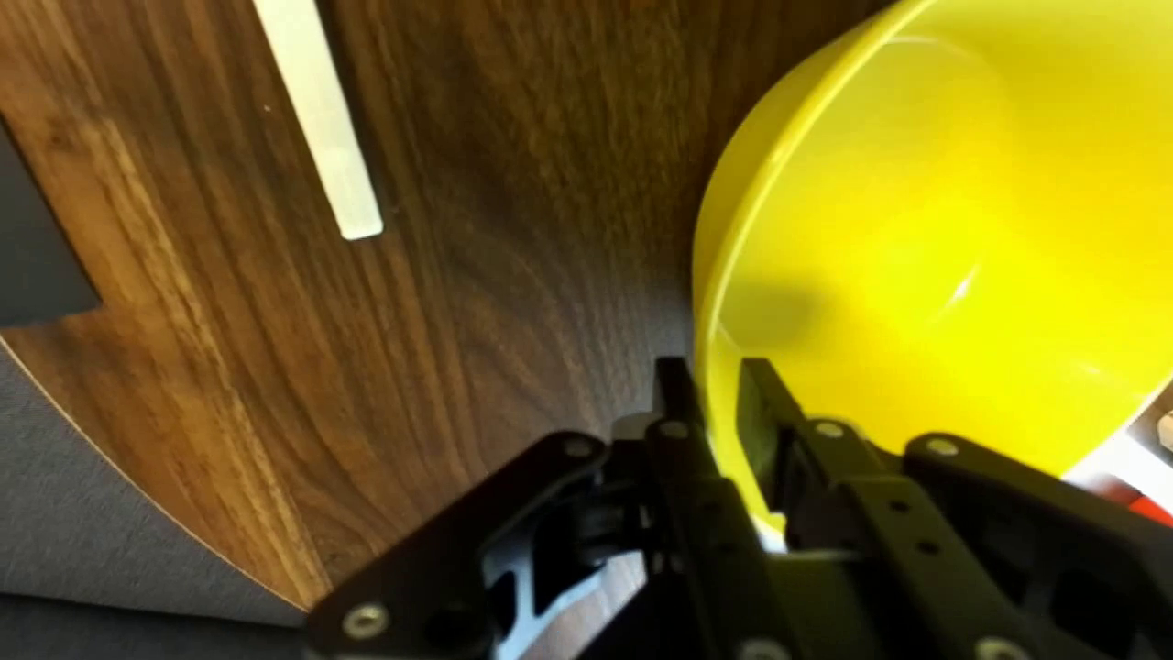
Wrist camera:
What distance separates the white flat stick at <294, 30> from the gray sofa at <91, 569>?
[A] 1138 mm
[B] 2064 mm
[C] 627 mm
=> A
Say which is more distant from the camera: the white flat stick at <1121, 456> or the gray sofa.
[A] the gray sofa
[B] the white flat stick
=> A
